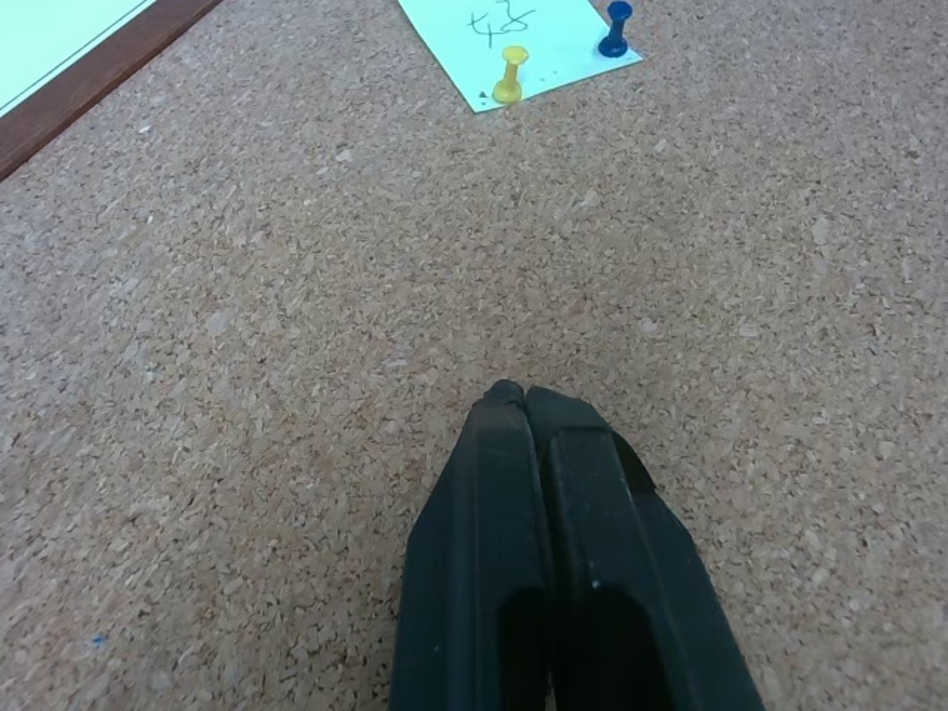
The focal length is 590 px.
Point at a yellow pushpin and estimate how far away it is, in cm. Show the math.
Location: (510, 77)
Opposite edges: (505, 103), (514, 46)
Size in the image = √((514 − 505)² + (103 − 46)²) = 58 px
Real size ≈ 1.4 cm
Depth = focal length × real size / size in the image = 590 × 1.4 / 58 = 14.2 cm
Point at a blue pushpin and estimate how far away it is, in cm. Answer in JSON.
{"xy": [613, 30], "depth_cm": 15.5}
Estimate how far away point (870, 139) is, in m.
0.138
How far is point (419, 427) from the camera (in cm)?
10.7
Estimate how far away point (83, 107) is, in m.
0.161
